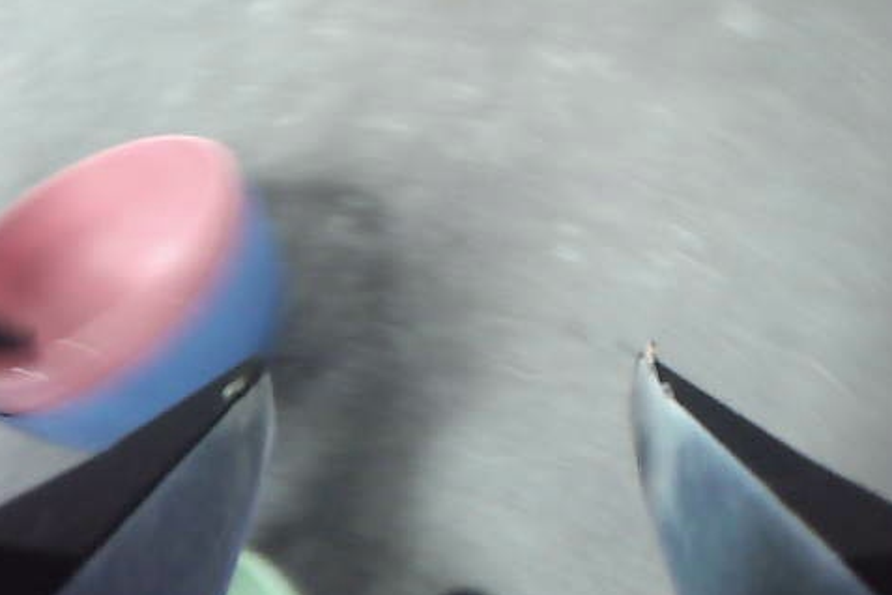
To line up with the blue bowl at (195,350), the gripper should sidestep left.
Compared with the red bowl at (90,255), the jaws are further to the right in the image.
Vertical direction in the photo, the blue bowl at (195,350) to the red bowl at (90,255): up.
